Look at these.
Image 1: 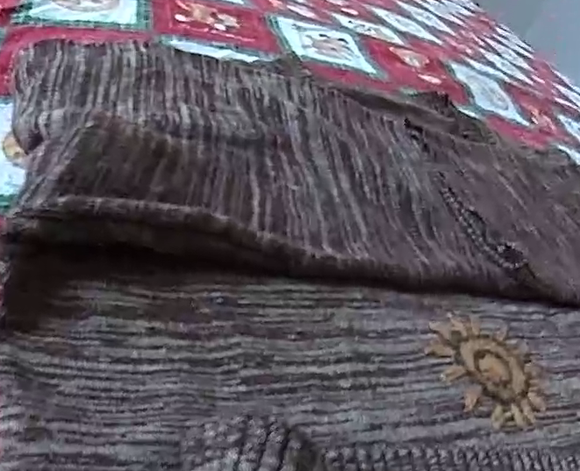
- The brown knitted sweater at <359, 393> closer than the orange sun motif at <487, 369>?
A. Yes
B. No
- A.
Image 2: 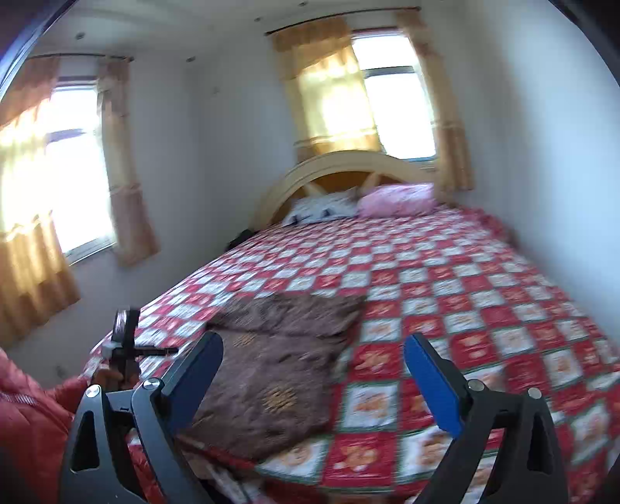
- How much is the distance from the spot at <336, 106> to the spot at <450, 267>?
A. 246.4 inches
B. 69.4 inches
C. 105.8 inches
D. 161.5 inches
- B.
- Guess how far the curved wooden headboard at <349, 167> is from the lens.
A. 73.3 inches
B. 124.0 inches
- A.
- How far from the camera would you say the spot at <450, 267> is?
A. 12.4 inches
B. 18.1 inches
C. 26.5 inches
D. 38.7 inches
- C.
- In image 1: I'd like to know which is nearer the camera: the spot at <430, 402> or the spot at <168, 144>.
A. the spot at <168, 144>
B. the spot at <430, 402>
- B.
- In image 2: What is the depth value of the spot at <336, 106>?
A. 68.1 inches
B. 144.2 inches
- A.
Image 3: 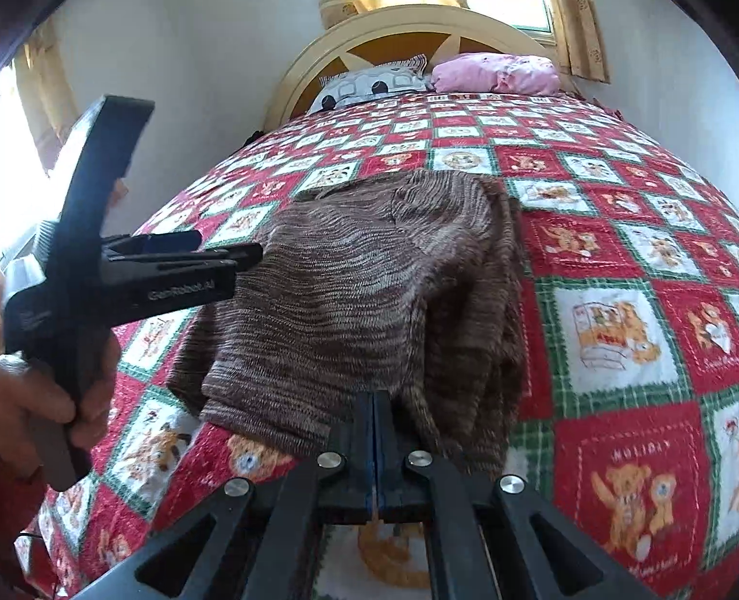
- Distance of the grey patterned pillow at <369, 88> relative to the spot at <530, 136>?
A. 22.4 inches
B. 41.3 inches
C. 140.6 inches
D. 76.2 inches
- B.
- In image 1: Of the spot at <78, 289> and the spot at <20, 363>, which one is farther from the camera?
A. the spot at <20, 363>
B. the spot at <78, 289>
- B.
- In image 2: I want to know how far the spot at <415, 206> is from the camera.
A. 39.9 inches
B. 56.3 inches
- B.
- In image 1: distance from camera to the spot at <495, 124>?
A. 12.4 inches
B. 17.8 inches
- B.
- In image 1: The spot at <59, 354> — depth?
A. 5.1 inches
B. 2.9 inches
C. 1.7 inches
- A.
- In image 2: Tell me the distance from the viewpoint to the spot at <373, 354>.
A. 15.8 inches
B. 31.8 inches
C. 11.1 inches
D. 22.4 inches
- A.
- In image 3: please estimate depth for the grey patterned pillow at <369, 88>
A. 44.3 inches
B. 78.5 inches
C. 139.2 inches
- A.
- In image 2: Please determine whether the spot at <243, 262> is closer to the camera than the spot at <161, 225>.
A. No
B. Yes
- B.
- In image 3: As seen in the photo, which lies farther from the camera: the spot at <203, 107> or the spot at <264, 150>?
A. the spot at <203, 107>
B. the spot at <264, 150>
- A.
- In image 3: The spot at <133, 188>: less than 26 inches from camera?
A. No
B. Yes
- A.
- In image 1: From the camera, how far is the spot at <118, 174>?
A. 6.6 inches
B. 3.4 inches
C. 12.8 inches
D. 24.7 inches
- A.
